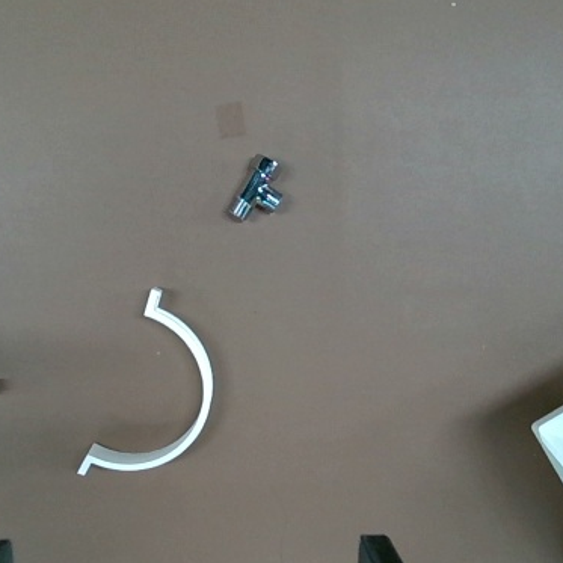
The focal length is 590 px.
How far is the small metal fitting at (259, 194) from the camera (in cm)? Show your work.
Real size: about 5.3 cm
Endpoints: (249, 216), (276, 162)
Apparent size = sqrt((276 - 249)^2 + (216 - 162)^2) = 60 px
Distance = focal length * real size / apparent size = 590 * 5.3 / 60 = 52.1 cm
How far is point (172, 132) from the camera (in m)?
0.526
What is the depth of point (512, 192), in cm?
52.5
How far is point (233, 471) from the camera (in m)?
0.577
